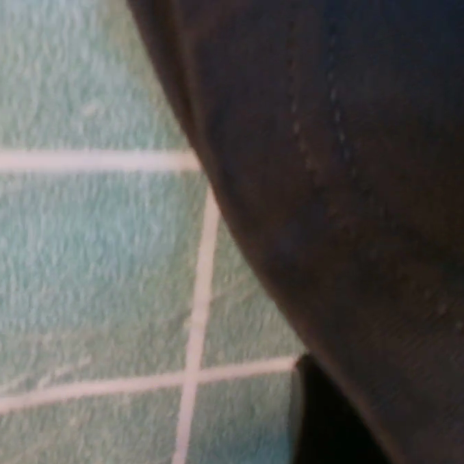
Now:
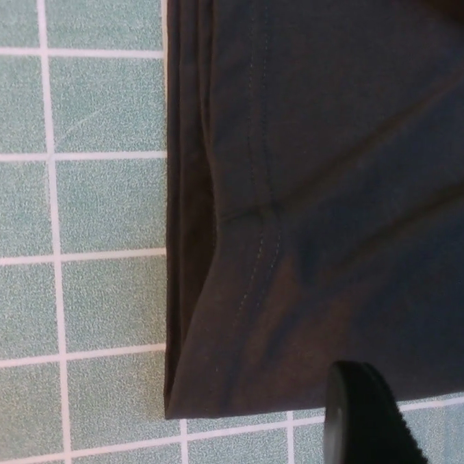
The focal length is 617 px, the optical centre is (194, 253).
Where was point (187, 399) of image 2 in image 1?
out of view
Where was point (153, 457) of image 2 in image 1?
out of view
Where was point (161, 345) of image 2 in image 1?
out of view
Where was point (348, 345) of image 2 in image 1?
out of view
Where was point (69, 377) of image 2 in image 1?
out of view
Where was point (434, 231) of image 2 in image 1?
out of view
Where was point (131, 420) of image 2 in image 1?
out of view
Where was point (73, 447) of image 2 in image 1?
out of view
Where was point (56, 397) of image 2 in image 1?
out of view
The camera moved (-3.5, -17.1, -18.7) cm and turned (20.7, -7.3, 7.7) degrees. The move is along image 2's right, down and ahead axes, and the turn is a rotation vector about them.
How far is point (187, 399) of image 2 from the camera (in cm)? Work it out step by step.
In image 1: out of view, so can't triangulate
Depth by eye ≈ 25.6 cm
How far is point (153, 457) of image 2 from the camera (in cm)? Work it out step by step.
In image 1: out of view, so can't triangulate
Depth by eye ≈ 25.5 cm
